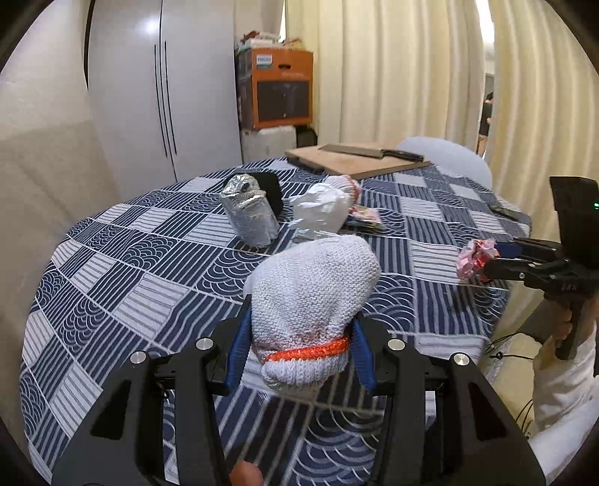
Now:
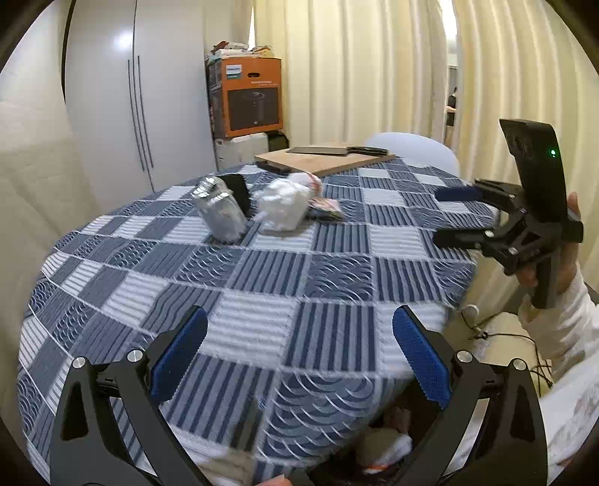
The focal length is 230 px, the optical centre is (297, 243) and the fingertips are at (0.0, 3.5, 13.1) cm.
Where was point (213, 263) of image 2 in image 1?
[241, 272]
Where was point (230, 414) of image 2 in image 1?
[257, 449]
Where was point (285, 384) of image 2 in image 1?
[317, 420]
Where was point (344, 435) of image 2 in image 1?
[371, 472]
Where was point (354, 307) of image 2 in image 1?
[395, 337]
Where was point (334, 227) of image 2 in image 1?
[373, 239]
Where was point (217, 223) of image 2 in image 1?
[246, 226]
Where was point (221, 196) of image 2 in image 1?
[254, 198]
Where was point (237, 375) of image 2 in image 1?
[264, 407]
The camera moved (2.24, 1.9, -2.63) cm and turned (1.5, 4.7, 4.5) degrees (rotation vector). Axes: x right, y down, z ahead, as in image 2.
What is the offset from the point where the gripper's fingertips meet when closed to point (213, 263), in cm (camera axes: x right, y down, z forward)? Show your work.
In image 1: (241, 272)
Lens distortion: small
Corrected for the turn = (241, 272) rotated by (-1.5, -4.7, -4.5) degrees = (223, 284)
Shift in y = 284 − 263 = 21 px
Pixels from centre = 284 − 243 = 41 px
Depth = (focal length × move down − pixels from centre × move ahead) / shift = (230 × 1.9 − 41 × (-2.63)) / 21 = (437 − (-107.83)) / 21 = 544.83 / 21 = 25.9 cm
Right of the camera ≈ -10.0 cm
Down from the camera ≈ 2.4 cm
From the fingertips = (right, down, depth) − fingertips = (-10.0, 2.4, 25.9) − (0.0, 3.5, 13.1) = (-10.0, -1.1, 12.8) cm
Between the fingers? no
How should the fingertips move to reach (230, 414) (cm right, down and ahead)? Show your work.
In image 1: (257, 449)
Lens distortion: too large to triangulate
Depth ≈ 12.2 cm
Right of the camera ≈ -4.7 cm
Down from the camera ≈ 12.0 cm
From the fingertips = (right, down, depth) − fingertips = (-4.7, 12.0, 12.2) − (0.0, 3.5, 13.1) = (-4.7, 8.5, -0.9) cm
Between the fingers? no
